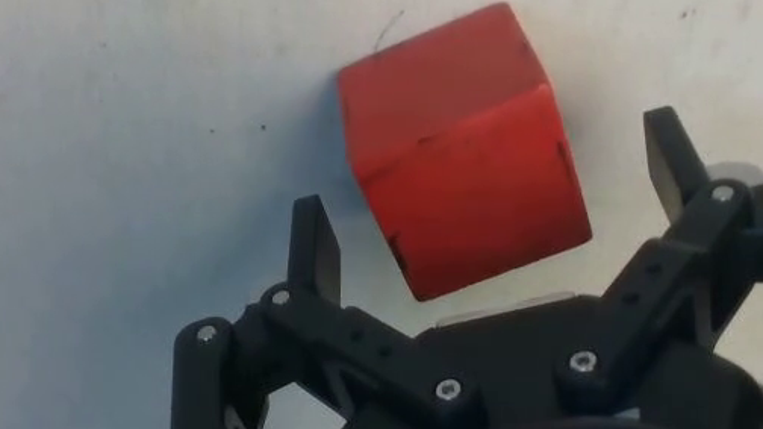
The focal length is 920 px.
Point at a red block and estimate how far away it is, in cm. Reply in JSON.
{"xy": [457, 152], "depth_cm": 21.4}
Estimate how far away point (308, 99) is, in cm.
25.7
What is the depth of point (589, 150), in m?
0.28
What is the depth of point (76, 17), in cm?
23.7
